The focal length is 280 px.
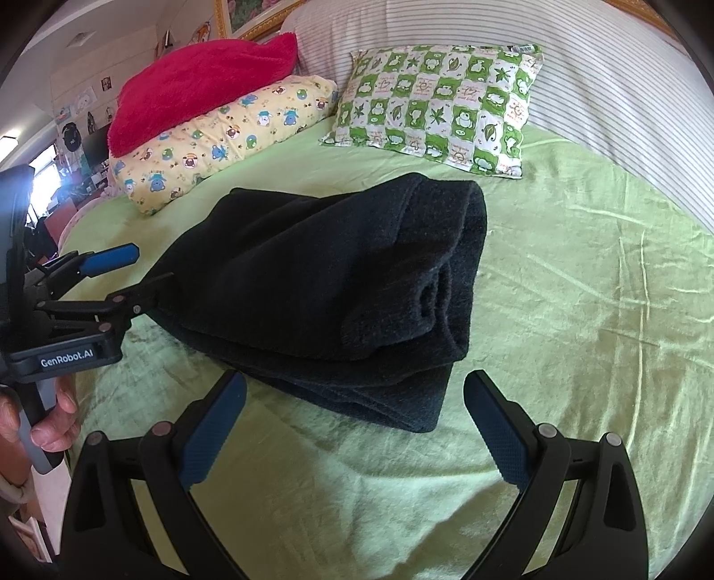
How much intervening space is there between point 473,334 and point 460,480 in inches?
3.67

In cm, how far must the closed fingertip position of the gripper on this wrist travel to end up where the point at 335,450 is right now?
5.0

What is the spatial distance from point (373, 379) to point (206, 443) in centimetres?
7.2

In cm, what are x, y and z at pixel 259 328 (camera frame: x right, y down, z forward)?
(-4.9, 1.8, 13.5)

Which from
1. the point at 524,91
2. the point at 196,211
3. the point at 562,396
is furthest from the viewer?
the point at 196,211

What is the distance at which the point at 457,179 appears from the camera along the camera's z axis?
1.008 feet

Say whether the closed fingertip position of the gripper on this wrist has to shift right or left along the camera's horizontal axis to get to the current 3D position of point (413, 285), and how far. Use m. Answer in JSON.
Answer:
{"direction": "right", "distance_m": 0.020}

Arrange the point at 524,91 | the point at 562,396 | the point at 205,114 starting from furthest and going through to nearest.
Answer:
the point at 205,114, the point at 524,91, the point at 562,396

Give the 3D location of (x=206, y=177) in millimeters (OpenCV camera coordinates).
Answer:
(-287, -225, 442)

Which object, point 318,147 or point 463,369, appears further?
point 318,147

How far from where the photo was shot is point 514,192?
0.27m

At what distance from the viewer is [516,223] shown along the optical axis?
241 millimetres

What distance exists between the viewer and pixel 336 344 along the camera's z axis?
0.394 ft

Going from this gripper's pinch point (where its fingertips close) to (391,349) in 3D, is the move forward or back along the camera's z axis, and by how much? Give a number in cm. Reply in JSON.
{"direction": "back", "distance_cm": 1.9}

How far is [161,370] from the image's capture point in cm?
17.1

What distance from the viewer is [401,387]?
0.11 metres

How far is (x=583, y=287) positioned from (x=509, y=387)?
13.0cm

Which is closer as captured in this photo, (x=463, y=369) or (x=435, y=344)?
(x=435, y=344)

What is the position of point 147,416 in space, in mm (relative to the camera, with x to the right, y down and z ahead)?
(-151, 90, 142)

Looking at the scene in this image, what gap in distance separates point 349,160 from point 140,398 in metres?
0.40

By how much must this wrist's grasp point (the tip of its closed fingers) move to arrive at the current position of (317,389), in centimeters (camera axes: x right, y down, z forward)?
(-2.1, 1.5, 1.1)

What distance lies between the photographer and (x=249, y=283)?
15.0 centimetres

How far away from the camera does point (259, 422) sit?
5.70 inches

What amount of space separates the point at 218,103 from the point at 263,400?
551mm

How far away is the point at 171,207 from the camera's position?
0.39 metres

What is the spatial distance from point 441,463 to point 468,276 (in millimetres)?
102

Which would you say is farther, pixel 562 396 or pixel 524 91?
pixel 524 91
